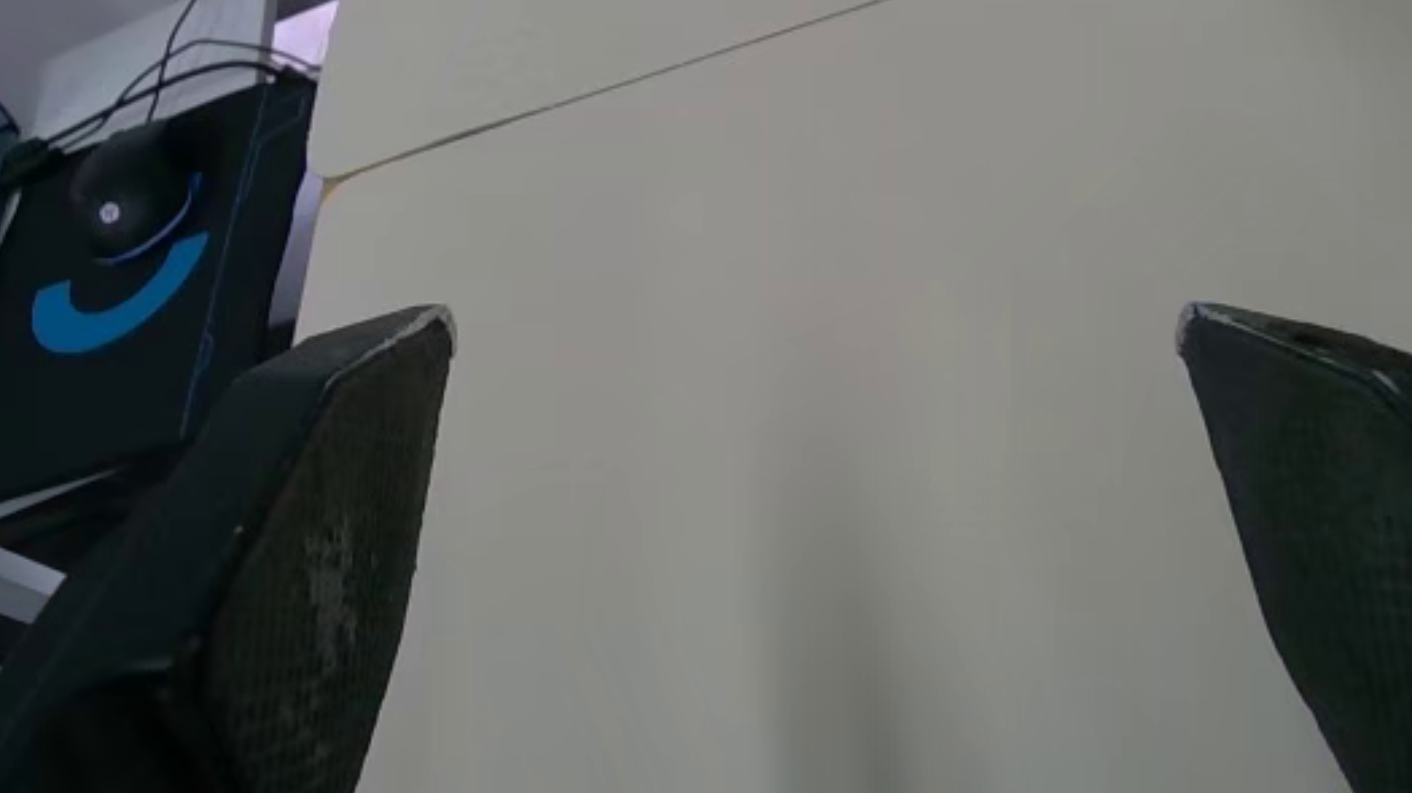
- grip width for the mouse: 2.5 inches.
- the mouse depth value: 21.9 inches.
